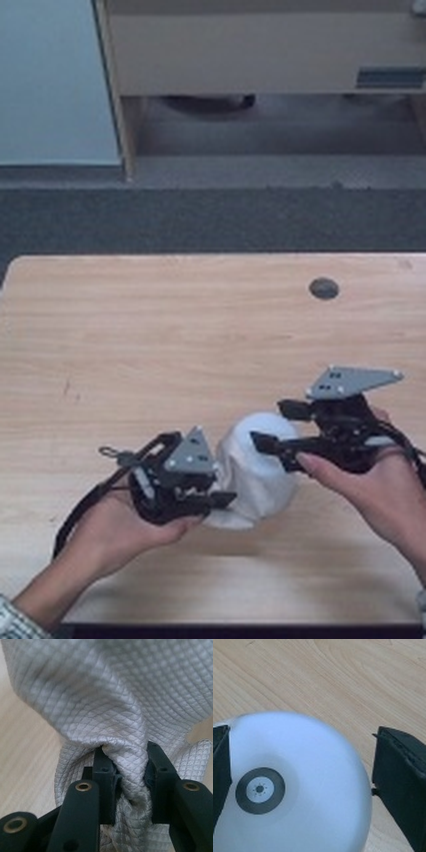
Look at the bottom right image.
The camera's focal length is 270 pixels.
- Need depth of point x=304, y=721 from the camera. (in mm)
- About 107 millimetres from the camera.
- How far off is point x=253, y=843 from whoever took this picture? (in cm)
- Estimated at 8.1 centimetres.
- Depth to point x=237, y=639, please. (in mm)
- I'd say 371 millimetres.
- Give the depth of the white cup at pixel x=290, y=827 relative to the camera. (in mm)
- Its depth is about 84 millimetres.
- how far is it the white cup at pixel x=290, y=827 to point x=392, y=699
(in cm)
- Around 22.8 centimetres, point to point.
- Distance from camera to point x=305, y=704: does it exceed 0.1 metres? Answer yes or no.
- yes
